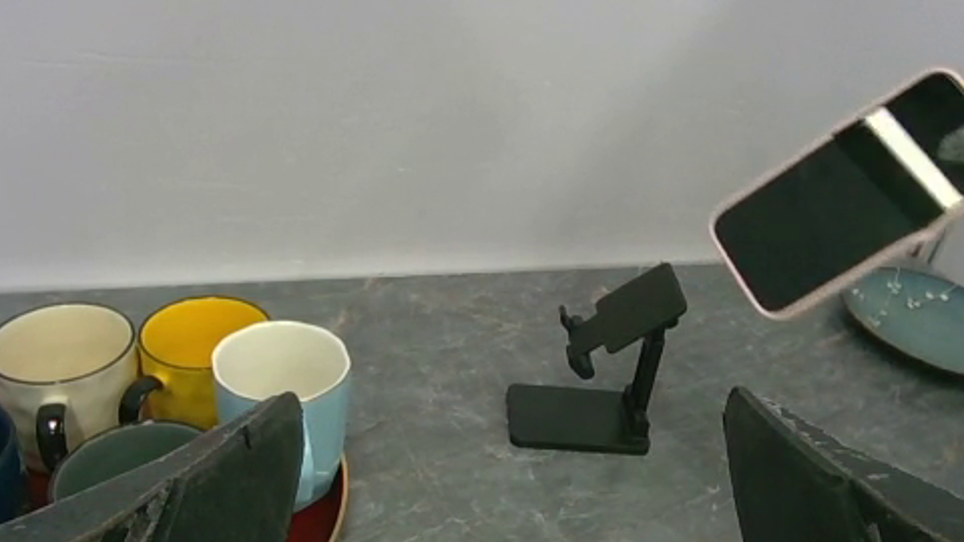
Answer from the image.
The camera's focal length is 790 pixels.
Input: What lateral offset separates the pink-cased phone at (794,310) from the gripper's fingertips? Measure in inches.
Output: 5.9 inches right, roughly.
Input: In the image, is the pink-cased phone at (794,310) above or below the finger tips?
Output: In the image, the pink-cased phone at (794,310) is above the finger tips.
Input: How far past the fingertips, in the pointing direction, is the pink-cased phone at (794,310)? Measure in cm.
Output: 19.0 centimeters ahead.
